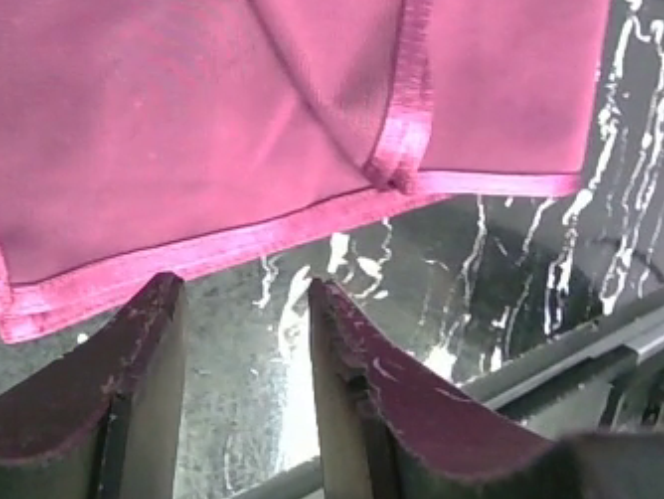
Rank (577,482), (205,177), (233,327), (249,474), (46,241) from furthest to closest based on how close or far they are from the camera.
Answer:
1. (249,474)
2. (233,327)
3. (205,177)
4. (46,241)
5. (577,482)

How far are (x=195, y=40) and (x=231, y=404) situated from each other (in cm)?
12.3

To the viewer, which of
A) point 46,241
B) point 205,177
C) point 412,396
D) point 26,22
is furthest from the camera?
point 205,177

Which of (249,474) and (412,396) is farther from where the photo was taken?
(249,474)

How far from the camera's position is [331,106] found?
0.228 m

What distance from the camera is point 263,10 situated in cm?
20.2

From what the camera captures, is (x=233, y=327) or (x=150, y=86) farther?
(x=233, y=327)

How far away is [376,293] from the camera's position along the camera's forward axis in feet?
0.946

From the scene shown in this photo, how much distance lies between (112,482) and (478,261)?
0.902 feet

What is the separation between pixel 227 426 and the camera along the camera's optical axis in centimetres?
25.9

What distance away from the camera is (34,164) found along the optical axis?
17.3 centimetres

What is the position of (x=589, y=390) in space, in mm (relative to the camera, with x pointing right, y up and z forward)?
(148, -81, 470)

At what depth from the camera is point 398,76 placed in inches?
9.21

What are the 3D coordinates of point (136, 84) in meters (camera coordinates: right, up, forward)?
(-0.048, 0.040, 0.184)

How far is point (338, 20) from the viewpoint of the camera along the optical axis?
8.69 inches

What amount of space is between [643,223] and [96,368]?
39.6cm

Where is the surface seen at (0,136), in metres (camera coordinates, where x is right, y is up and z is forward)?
(-0.073, 0.025, 0.164)

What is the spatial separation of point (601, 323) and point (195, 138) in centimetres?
32.3

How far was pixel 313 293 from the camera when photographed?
13.6 centimetres

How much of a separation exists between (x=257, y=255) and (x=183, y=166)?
4.2cm

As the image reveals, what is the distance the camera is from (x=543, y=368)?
17.19 inches

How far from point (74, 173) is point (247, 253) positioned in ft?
0.209
